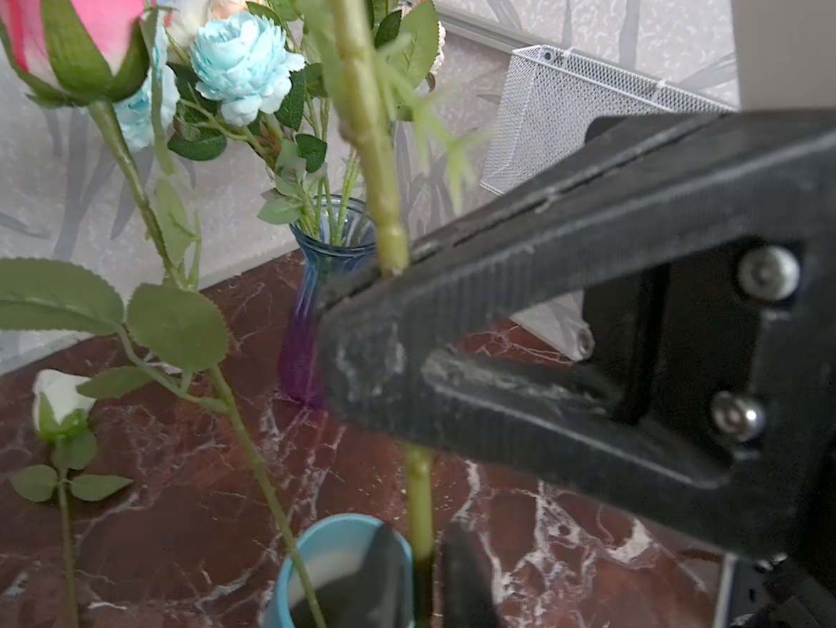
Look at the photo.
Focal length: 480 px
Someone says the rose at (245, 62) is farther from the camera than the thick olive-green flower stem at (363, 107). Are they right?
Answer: yes
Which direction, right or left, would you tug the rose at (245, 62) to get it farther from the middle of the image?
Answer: left
